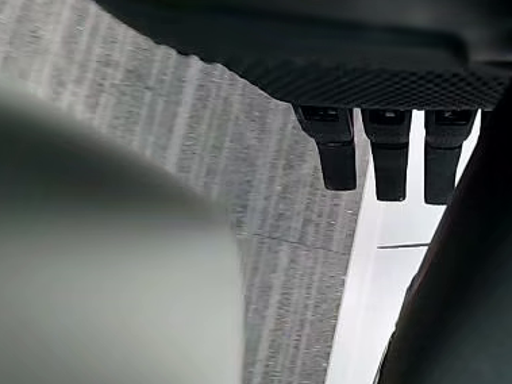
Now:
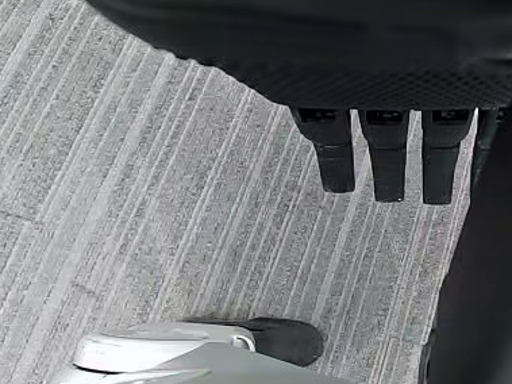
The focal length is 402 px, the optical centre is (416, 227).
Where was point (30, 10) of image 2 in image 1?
out of view
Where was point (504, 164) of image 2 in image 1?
on the gripper
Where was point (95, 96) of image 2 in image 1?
out of view
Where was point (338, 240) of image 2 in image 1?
[175, 126]
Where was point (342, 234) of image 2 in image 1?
[179, 120]
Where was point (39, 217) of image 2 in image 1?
out of view
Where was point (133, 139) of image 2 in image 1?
out of view
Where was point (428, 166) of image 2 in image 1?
on the gripper
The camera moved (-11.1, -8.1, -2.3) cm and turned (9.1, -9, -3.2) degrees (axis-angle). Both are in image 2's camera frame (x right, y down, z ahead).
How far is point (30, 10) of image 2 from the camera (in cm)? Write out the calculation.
Same point in image 1: out of view, so can't triangulate
Depth ≈ 55.6 cm
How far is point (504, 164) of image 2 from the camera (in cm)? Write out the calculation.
Same point in image 1: it moves with the camera, so can't triangulate
Depth ≈ 5.8 cm
